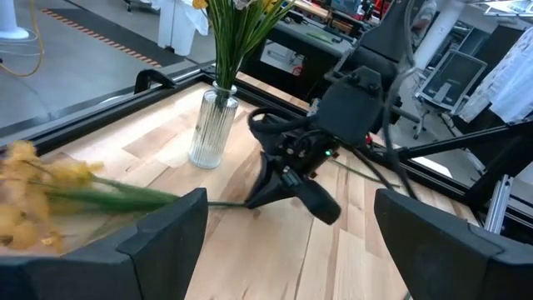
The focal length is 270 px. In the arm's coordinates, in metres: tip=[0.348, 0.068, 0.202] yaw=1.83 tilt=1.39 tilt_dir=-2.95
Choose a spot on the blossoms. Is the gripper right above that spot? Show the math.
Blossoms: pixel (30, 196)
Spot straight below the gripper: below the image
Error right in the image ~ -0.199 m
Error up in the image ~ 0.119 m
Image right, in the arm's axes = (cos(yaw), sin(yaw)) = (cos(1.83), sin(1.83)) = (-0.256, 0.967)
Image up, in the arm's axes = (-sin(yaw), cos(yaw)) = (-0.967, -0.256)
Move = error right * image right + error up * image up = -0.199 * (-0.256, 0.967) + 0.119 * (-0.967, -0.256) = (-0.064, -0.223) m
Goal = tip + move = (0.348, 0.068) + (-0.064, -0.223) = (0.284, -0.155) m
Distance to move = sqrt((-0.064)**2 + (-0.223)**2) = 0.232 m
Lined up (within 0.02 m)? 0.232 >= 0.02, so no
